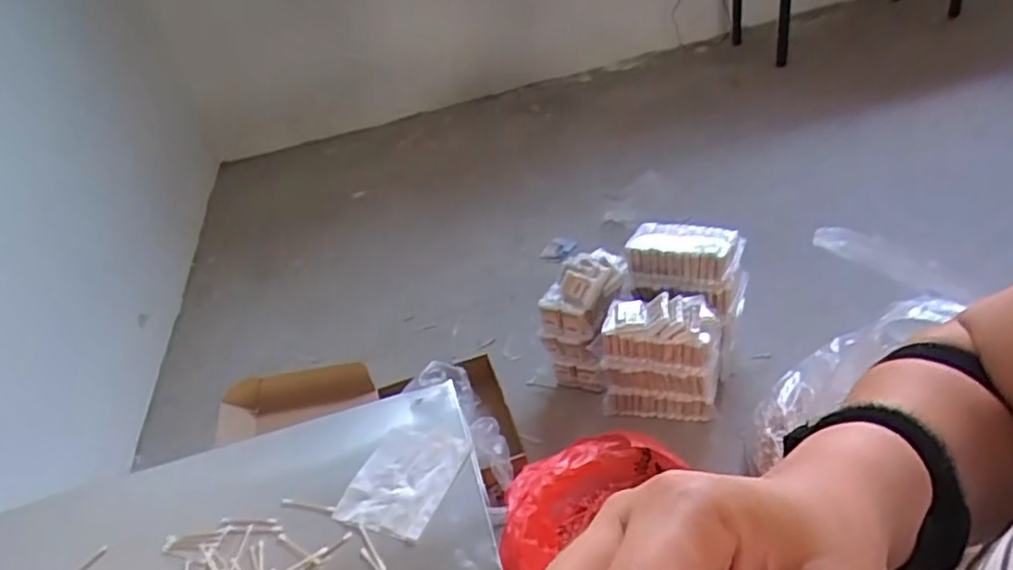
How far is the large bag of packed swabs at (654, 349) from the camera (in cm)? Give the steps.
Edge pixels: (662, 292), (663, 419)
Real size ≈ 25.7 cm
Apparent size = sqrt((663 - 662)^2 + (419 - 292)^2) = 127 px
Focal length ≈ 670 px
Distance from the camera = focal length * real size / apparent size = 670 * 25.7 / 127 = 135.6 cm
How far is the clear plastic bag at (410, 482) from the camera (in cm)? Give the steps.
Edge pixels: (434, 429), (372, 530)
Real size ≈ 14.2 cm
Apparent size = sqrt((434 - 372)^2 + (530 - 429)^2) = 119 px
Distance from the camera = focal length * real size / apparent size = 670 * 14.2 / 119 = 79.9 cm
